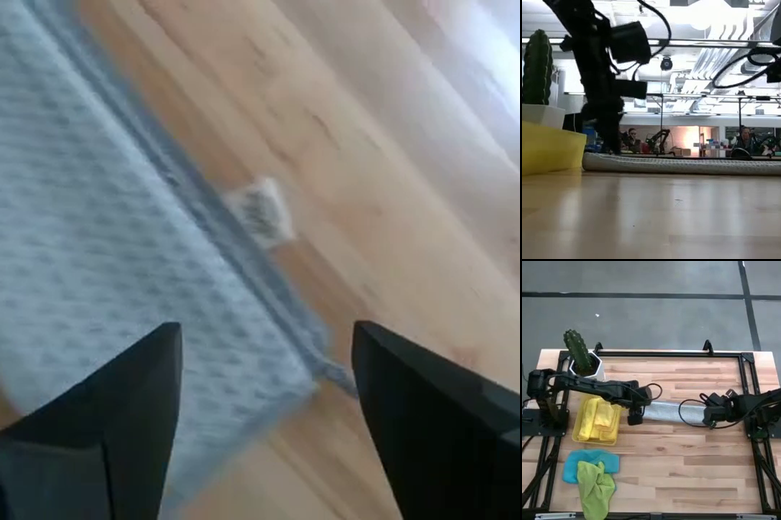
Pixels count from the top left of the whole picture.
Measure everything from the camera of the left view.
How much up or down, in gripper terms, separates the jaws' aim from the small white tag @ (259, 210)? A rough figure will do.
About 0.01 m up.
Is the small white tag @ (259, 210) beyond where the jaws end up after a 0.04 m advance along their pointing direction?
yes
